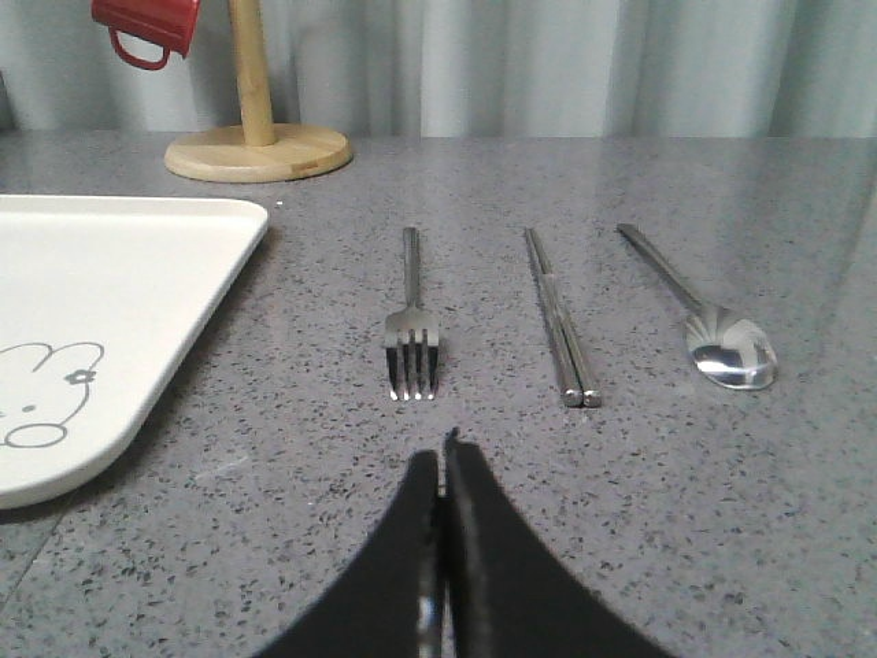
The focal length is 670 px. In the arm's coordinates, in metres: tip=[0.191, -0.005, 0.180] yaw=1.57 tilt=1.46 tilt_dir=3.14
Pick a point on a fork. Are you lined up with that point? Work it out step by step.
Fork: pixel (410, 329)
Where the gripper would land if lowered straight down: below the image
Gap right in the image ≈ -0.015 m
Gap up in the image ≈ 0.165 m
Image right, in the arm's axes = (cos(yaw), sin(yaw)) = (cos(1.57), sin(1.57)) = (0.001, 1.000)
Image up, in the arm's axes = (-sin(yaw), cos(yaw)) = (-1.000, 0.001)
Move = gap right × image right + gap up × image up = -0.015 × (0.001, 1.000) + 0.165 × (-1.000, 0.001) = (-0.165, -0.015) m
Goal = tip + move = (0.191, -0.005) + (-0.165, -0.015) = (0.026, -0.020) m
Distance to move = √((-0.165)² + (-0.015)²) = 0.166 m
Lined up (within 0.02 m)? 0.166 ≥ 0.02, so no
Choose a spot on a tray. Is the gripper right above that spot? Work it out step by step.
Tray: pixel (111, 300)
Where the gripper would land if lowered straight down: below the image
Gap right in the image ≈ -0.165 m
Gap up in the image ≈ 0.213 m
Image right, in the arm's axes = (cos(yaw), sin(yaw)) = (cos(1.57), sin(1.57)) = (0.001, 1.000)
Image up, in the arm's axes = (-sin(yaw), cos(yaw)) = (-1.000, 0.001)
Move = gap right × image right + gap up × image up = -0.165 × (0.001, 1.000) + 0.213 × (-1.000, 0.001) = (-0.213, -0.165) m
Goal = tip + move = (0.191, -0.005) + (-0.213, -0.165) = (-0.022, -0.170) m
Distance to move = √((-0.213)² + (-0.165)²) = 0.269 m
Lined up (within 0.02 m)? 0.269 ≥ 0.02, so no
